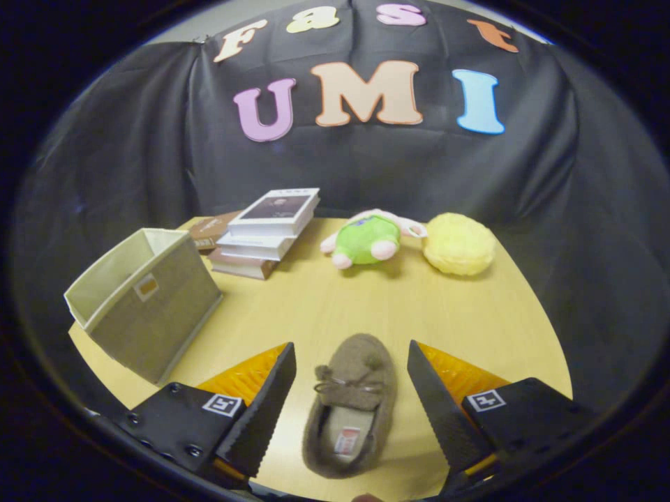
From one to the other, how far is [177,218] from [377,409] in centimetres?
117.5

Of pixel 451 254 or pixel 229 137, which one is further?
pixel 229 137

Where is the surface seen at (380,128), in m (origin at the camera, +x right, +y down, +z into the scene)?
(0.145, -0.491, 0.678)

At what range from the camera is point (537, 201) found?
22.18 inches

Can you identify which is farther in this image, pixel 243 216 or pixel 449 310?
pixel 243 216

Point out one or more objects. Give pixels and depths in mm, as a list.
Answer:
- brown shoe (350,404): 196 mm

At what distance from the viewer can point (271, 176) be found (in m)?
0.906

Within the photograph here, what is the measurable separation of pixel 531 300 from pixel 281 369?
1.653 feet

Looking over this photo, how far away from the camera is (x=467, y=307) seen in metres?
0.362

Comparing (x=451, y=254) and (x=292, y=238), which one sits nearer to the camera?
(x=451, y=254)

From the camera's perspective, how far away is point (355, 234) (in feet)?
1.507

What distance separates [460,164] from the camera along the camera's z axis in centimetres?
64.8

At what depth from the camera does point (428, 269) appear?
46.8 centimetres

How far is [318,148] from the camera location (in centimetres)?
78.6

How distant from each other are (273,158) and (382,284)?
0.750 m

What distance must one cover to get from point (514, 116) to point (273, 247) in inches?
35.29

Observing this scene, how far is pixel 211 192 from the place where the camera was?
1011 mm

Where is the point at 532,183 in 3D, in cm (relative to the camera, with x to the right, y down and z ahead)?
(67.7, -28.4, 53.9)
